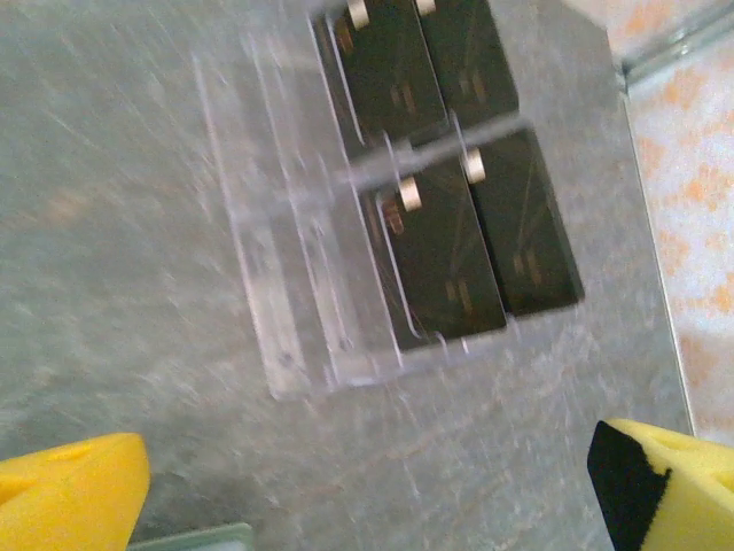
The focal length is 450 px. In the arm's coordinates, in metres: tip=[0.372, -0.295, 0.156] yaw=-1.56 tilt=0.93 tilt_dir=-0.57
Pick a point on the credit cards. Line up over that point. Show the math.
Credit cards: pixel (442, 258)
Where the gripper would land: (186, 423)
Gap right in the image ≈ 0.090 m
Gap up in the image ≈ 0.074 m
Image right, in the arm's axes = (cos(yaw), sin(yaw)) = (cos(-1.56), sin(-1.56)) = (0.011, -1.000)
Image up, in the arm's axes = (-sin(yaw), cos(yaw)) = (1.000, 0.011)
Move = gap right × image right + gap up × image up = 0.090 × (0.011, -1.000) + 0.074 × (1.000, 0.011) = (0.075, -0.089) m
Target = tip + move = (0.372, -0.295) + (0.075, -0.089) = (0.447, -0.384) m
Length of the move = √(0.075² + (-0.089)²) = 0.116 m
Lined up already (within 0.02 m)? 0.116 ≥ 0.02, so no
